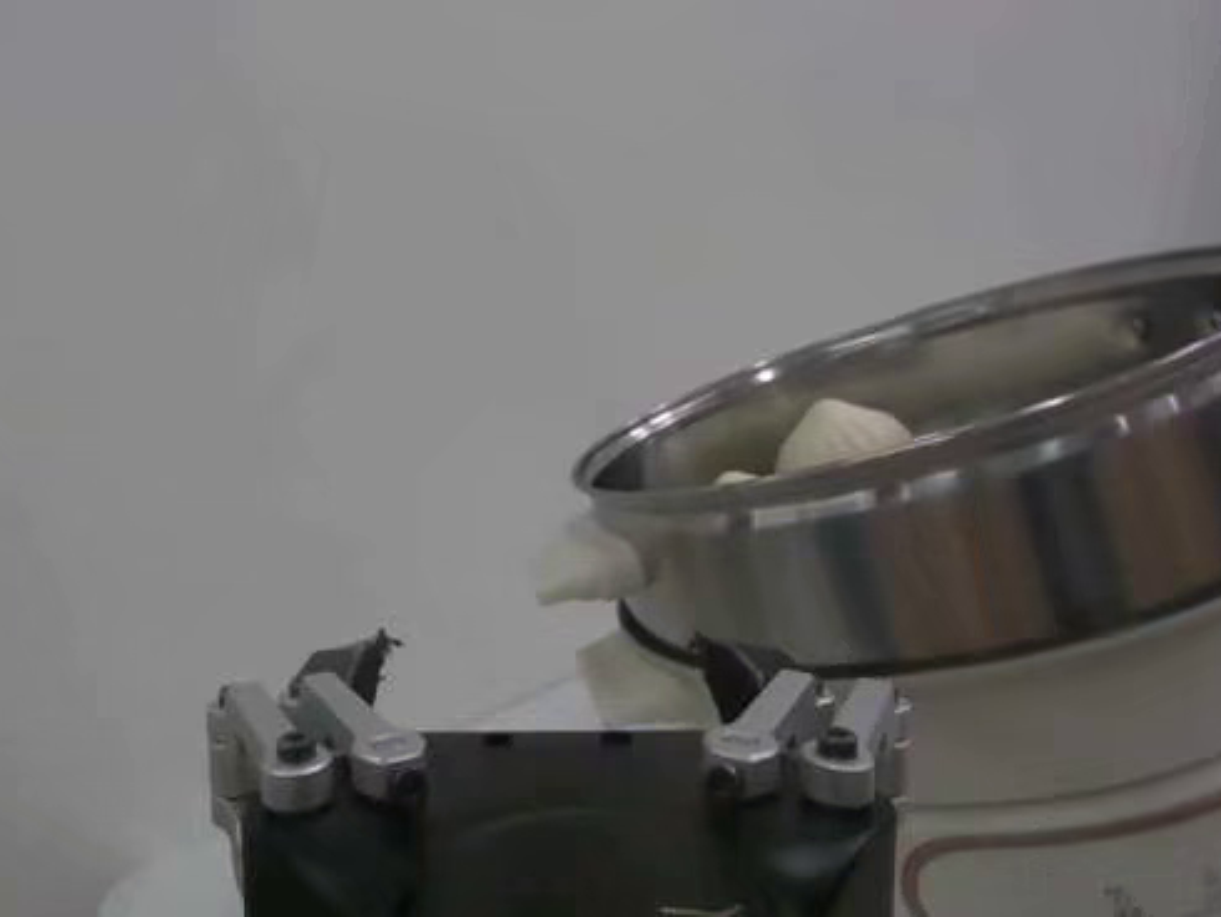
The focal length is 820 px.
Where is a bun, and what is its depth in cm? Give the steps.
Pixel: (833, 434)
Edges: (782, 441), (892, 419)
Apparent size = sqrt((892 - 782)^2 + (441 - 419)^2) = 112 px
Real size: about 5.6 cm
Depth = focal length * real size / apparent size = 820 * 5.6 / 112 = 41.0 cm
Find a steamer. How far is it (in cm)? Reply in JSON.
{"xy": [995, 534], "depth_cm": 25.7}
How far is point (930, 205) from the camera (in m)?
0.74
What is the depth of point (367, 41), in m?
0.62
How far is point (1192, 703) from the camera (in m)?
0.26
